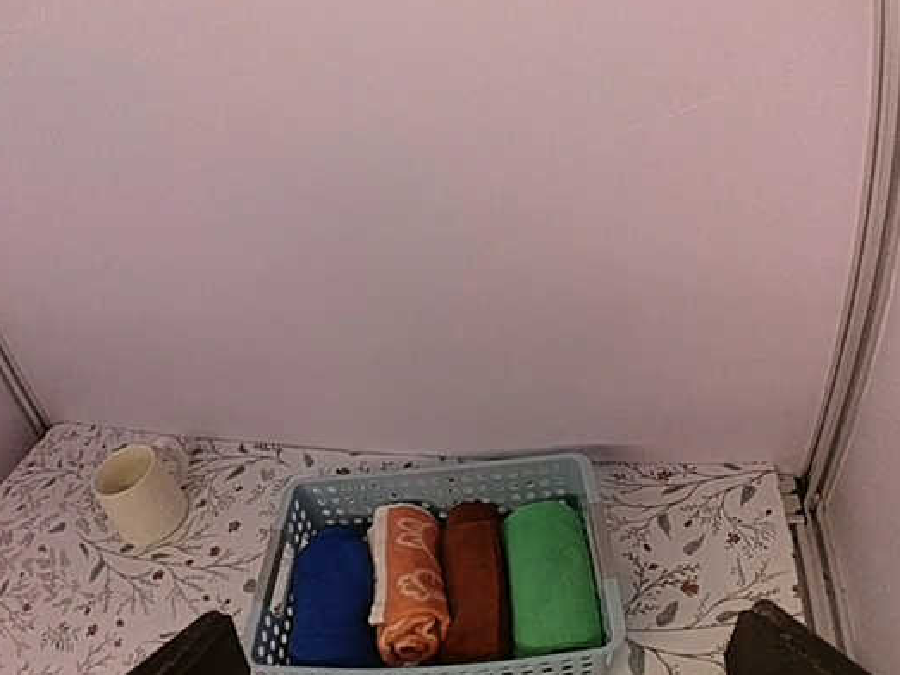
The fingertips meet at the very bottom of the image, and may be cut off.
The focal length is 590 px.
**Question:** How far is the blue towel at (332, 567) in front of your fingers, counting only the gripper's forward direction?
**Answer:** Approximately 290 mm.

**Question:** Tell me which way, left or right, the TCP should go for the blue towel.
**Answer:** Left.

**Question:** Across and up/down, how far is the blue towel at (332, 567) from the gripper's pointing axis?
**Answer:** Left by 128 mm, down by 290 mm.

